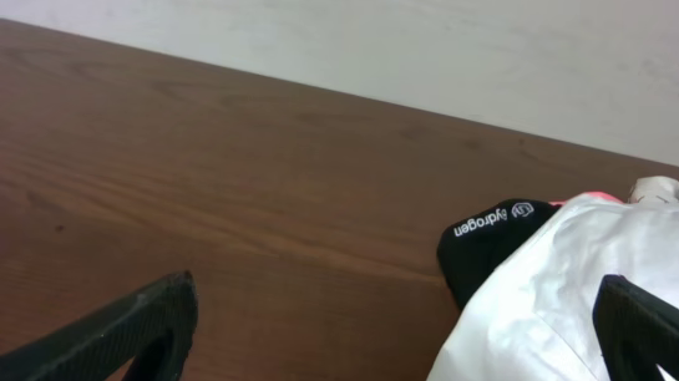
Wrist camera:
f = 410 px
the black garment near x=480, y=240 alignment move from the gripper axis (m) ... 0.068 right, 0.127 down
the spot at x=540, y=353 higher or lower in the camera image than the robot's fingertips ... lower
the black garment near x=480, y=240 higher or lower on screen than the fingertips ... higher
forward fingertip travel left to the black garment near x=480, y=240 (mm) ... 199
